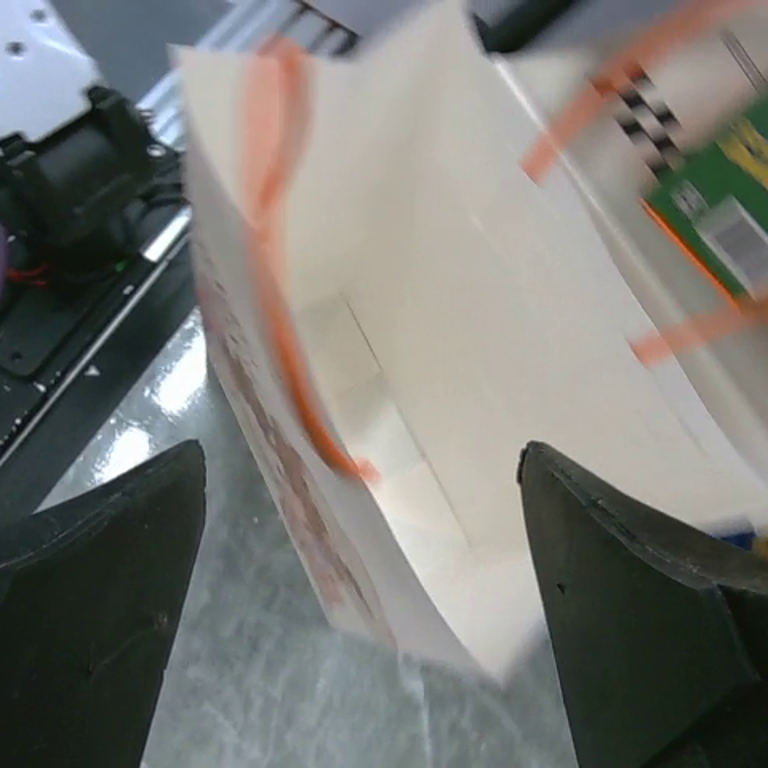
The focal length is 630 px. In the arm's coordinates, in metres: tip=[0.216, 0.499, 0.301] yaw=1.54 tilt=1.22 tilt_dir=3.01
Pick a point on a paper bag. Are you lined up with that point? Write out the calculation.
Paper bag: pixel (407, 336)
Going straight down, the gripper lands at: (263, 547)
Error right in the picture ≈ 0.076 m
Error up in the picture ≈ 0.127 m
Picture right, in the arm's axes = (cos(yaw), sin(yaw)) = (cos(1.54), sin(1.54)) = (0.031, 1.000)
Picture up, in the arm's axes = (-sin(yaw), cos(yaw)) = (-1.000, 0.031)
Move = error right × picture right + error up × picture up = 0.076 × (0.031, 1.000) + 0.127 × (-1.000, 0.031) = (-0.125, 0.080) m
New position = tip + move = (0.216, 0.499) + (-0.125, 0.080) = (0.091, 0.579) m
Length of the move = √((-0.125)² + 0.080²) = 0.148 m
Lined up (within 0.02 m)? 0.148 ≥ 0.02, so no
